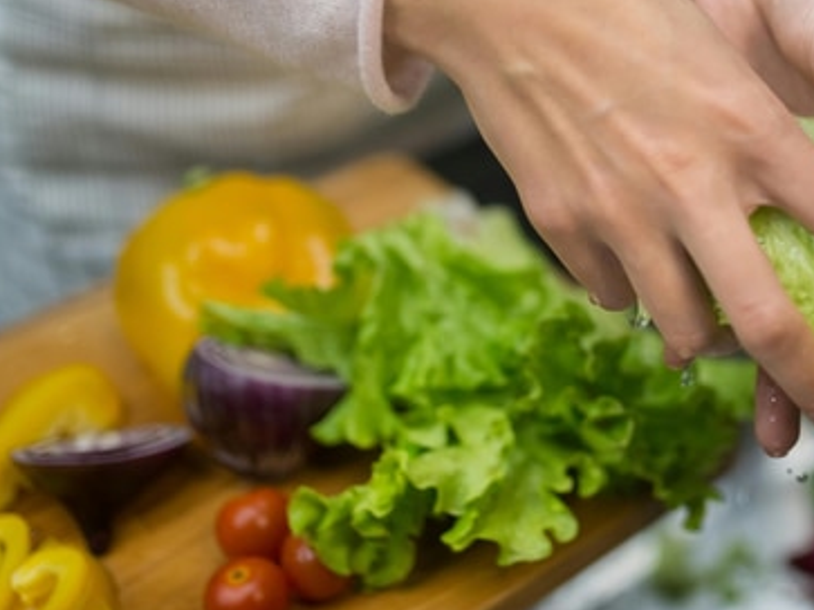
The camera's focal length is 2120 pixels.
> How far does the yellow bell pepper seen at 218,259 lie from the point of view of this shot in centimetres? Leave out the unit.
81.9
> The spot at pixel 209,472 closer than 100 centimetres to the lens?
Yes
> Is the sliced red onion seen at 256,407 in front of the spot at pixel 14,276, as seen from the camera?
Yes
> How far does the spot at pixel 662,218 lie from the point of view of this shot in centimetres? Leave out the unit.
60.5
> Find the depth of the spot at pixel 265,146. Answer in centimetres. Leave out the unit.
92.7
